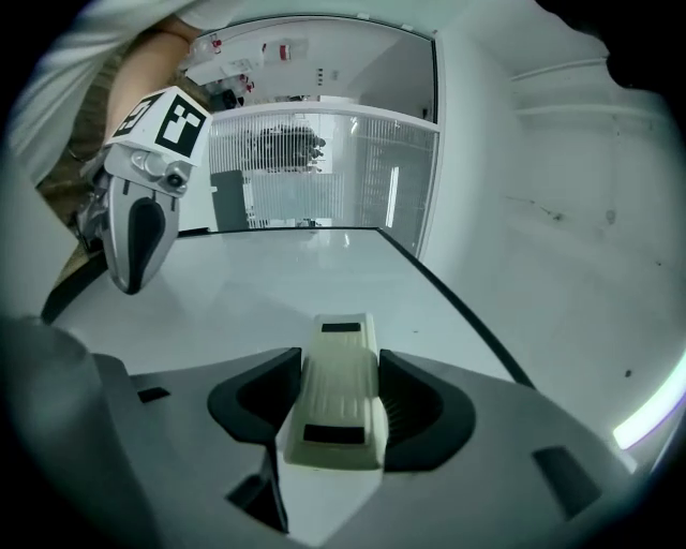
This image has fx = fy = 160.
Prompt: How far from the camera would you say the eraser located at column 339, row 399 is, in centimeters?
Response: 7.6

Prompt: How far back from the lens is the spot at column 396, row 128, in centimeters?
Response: 87.9

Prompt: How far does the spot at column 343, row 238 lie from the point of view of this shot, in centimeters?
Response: 41.1

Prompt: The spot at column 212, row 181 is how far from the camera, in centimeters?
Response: 86.5

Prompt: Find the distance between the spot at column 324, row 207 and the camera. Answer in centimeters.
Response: 109.8

